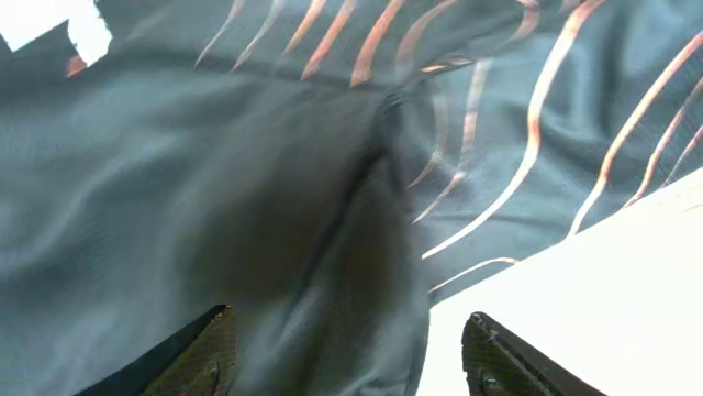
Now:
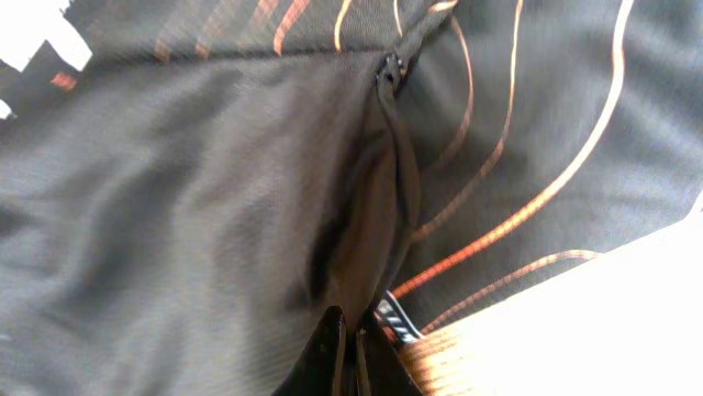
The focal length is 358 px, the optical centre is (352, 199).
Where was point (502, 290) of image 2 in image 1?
[447, 288]
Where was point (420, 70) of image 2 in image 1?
[401, 111]
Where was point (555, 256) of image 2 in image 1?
[486, 261]
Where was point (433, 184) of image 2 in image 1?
[404, 199]
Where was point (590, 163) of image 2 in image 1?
[512, 194]
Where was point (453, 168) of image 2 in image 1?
[419, 188]
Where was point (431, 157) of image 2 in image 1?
[404, 178]
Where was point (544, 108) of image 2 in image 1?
[485, 152]
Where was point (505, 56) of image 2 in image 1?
[462, 113]
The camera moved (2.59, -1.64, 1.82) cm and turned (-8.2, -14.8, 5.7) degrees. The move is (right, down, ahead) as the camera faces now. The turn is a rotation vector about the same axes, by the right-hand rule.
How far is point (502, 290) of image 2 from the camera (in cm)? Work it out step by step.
In image 1: (447, 288)
Lens distortion: small
With the camera's turn undone = (447, 288) rotated by (8.2, 14.8, -5.7) degrees = (559, 226)
Shift in y = 226 − 290 = -64 px
Pixels from centre = 226 − 199 = 27 px
Depth = (focal length × move down − pixels from centre × move ahead) / shift = (358 × (-1.64) − 27 × 1.82) / (-64) = (-587.12 − 49.14) / (-64) = -636.26 / (-64) = 9.9 cm
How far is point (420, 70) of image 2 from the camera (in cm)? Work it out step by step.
In image 1: (401, 111)
Lens distortion: small
With the camera's turn undone = (401, 111) rotated by (8.2, 14.8, -5.7) degrees = (493, 35)
Shift in x = 493 − 420 = 73 px
Pixels from centre = 493 − 352 = 141 px
Depth = (focal length × move right − pixels from centre × move ahead) / shift = (358 × 2.59 − 141 × 1.82) / 73 = (927.22 − 256.62) / 73 = 670.6 / 73 = 9.2 cm
